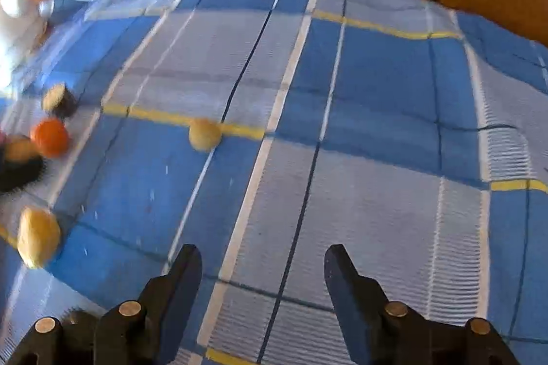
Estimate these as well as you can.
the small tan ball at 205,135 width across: 24 millimetres
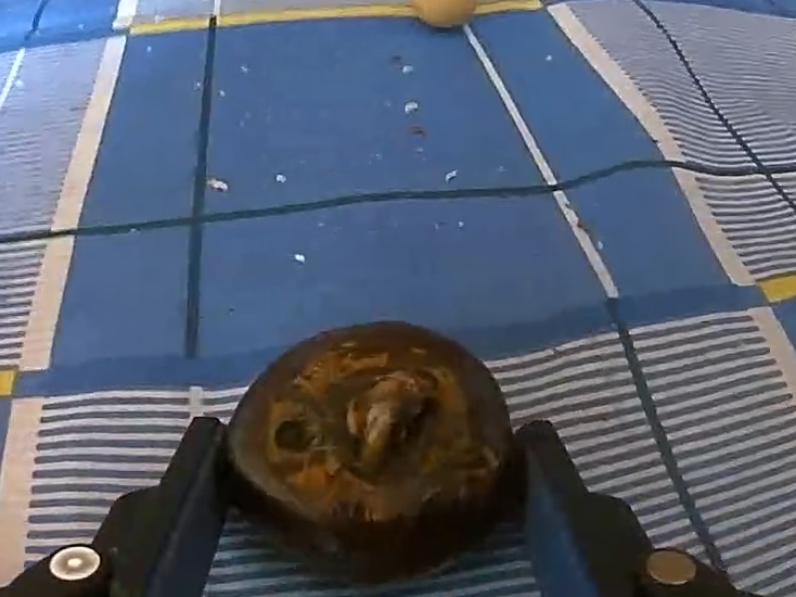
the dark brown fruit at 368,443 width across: 45 millimetres
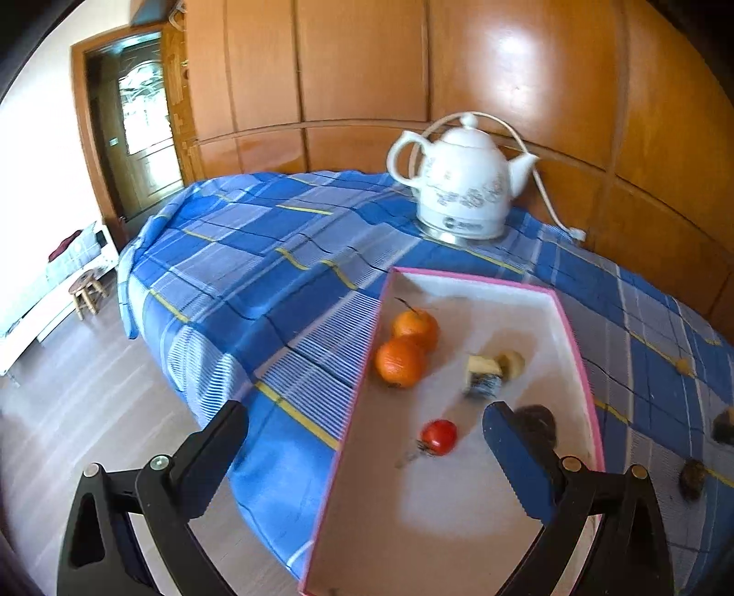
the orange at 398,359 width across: 39 millimetres
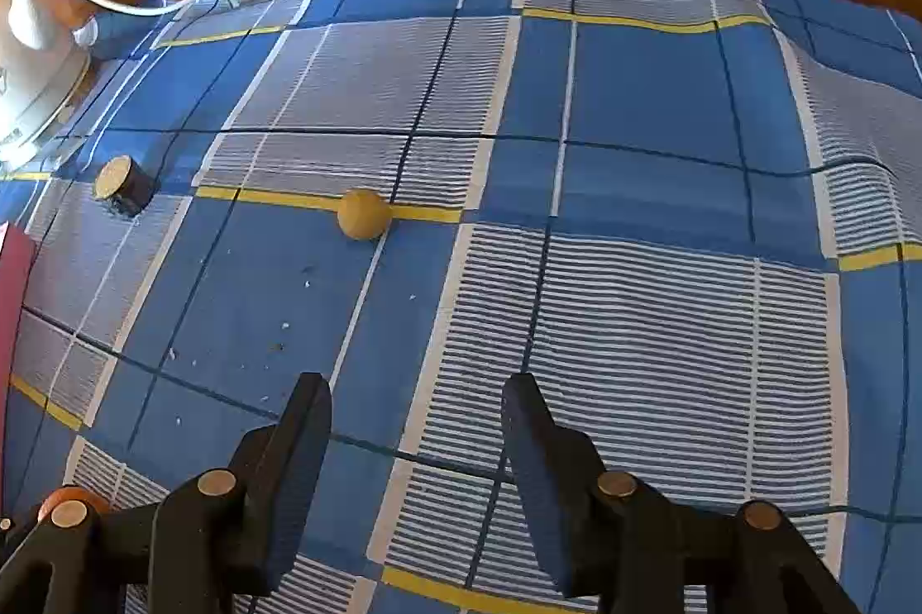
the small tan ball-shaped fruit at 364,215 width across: 25 millimetres
